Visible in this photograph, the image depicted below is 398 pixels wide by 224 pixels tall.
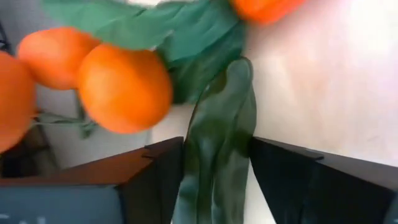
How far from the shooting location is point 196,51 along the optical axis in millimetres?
99

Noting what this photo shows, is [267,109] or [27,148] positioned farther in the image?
[27,148]

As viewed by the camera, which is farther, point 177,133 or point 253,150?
point 177,133

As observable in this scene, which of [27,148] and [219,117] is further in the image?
[27,148]

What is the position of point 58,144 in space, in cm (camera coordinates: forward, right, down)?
(14.8, -10.6, 2.2)

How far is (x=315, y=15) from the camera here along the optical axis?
87 millimetres

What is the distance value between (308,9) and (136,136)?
11.4 cm

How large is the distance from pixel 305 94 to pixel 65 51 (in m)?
0.117

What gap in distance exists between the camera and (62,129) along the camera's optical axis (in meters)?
0.145

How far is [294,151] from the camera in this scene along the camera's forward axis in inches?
2.73

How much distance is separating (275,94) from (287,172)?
0.039 meters

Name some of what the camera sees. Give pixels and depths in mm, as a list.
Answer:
- oranges (124,87): 87 mm
- dark green stem (217,155): 96 mm

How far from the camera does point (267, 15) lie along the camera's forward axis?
8.5 cm

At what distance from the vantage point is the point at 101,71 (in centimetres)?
8.5

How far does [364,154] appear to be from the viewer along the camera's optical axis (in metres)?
0.091

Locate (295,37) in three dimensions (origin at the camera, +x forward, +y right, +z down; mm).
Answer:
(91, 43, -35)

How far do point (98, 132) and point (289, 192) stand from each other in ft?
0.392

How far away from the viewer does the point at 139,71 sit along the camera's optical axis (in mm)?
90
